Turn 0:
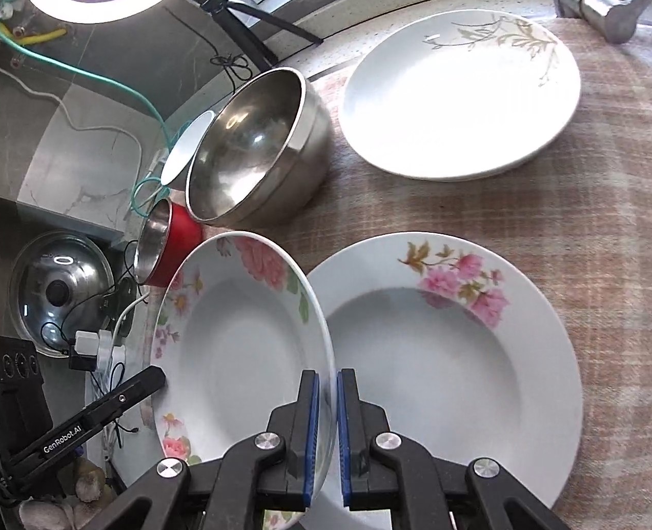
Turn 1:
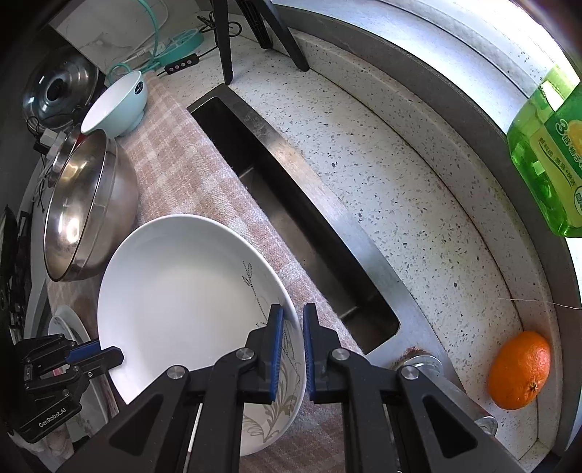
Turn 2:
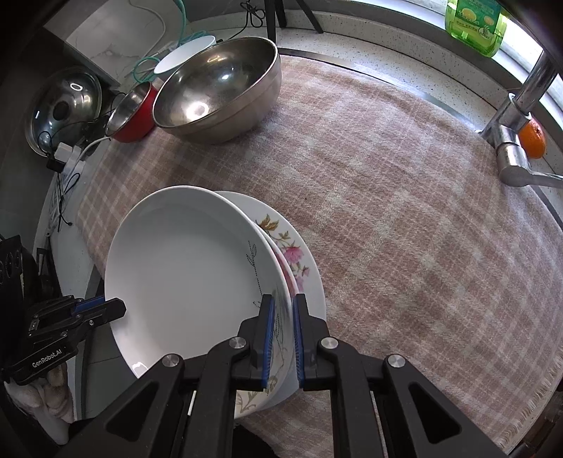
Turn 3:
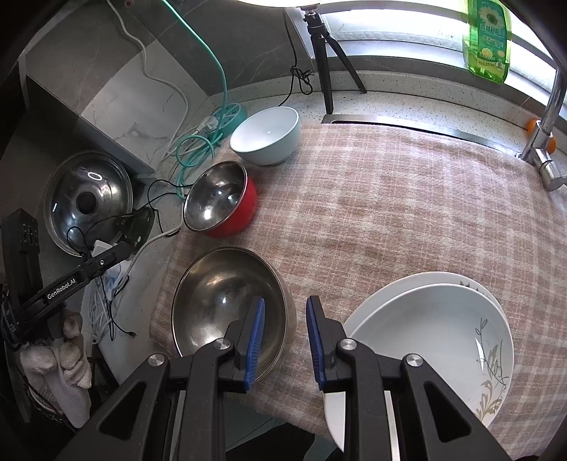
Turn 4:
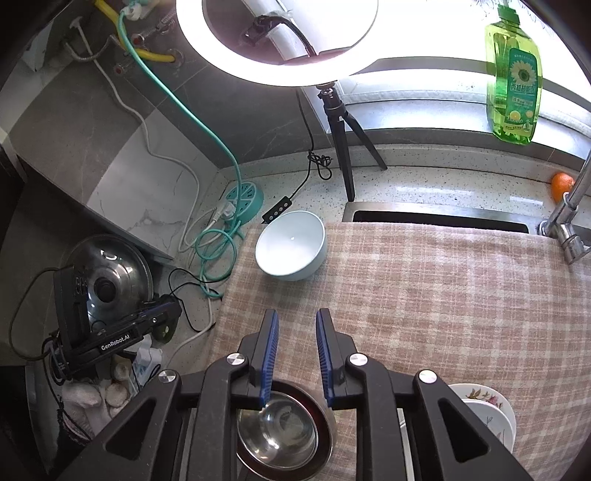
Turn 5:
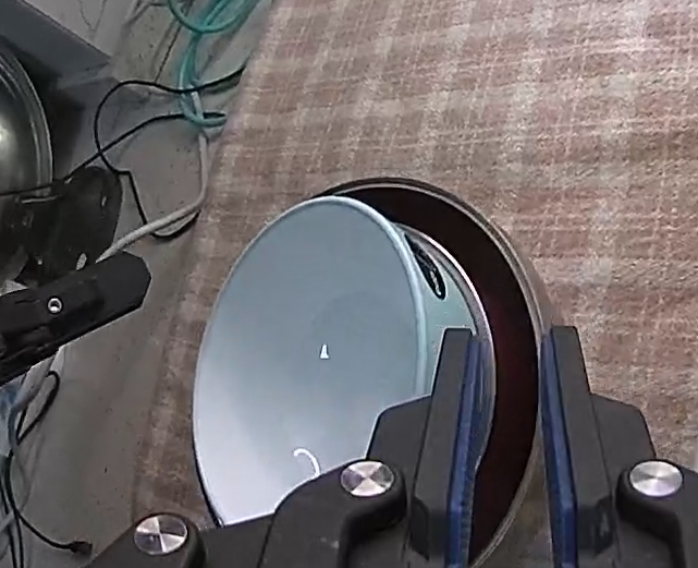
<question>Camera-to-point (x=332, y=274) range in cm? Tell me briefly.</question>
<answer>Looks like 21.6 centimeters.</answer>
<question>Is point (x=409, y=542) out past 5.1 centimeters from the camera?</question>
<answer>Yes.</answer>
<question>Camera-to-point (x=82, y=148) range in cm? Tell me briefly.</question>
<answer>Looks like 63.2 centimeters.</answer>
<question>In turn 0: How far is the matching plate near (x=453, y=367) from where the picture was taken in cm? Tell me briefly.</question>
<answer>About 15.1 centimeters from the camera.</answer>
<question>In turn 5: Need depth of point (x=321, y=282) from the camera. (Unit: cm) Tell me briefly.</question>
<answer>It's about 22.0 centimeters away.</answer>
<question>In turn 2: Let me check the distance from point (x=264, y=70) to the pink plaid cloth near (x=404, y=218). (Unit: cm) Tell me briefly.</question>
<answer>Estimated: 19.4 centimeters.</answer>
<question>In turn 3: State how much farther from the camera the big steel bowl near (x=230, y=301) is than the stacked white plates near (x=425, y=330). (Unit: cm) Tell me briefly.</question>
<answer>Estimated 7.4 centimeters.</answer>
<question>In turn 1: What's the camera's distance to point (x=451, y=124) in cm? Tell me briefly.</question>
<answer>Roughly 12.3 centimeters.</answer>
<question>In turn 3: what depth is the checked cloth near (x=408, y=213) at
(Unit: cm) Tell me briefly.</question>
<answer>It's 22.2 centimeters away.</answer>
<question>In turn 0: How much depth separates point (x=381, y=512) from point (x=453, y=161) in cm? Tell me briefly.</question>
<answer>4.8 centimeters.</answer>
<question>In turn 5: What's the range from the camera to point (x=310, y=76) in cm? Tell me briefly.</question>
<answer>It's 38.3 centimeters away.</answer>
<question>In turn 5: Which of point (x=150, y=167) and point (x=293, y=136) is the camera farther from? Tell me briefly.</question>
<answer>It would be point (x=150, y=167).</answer>
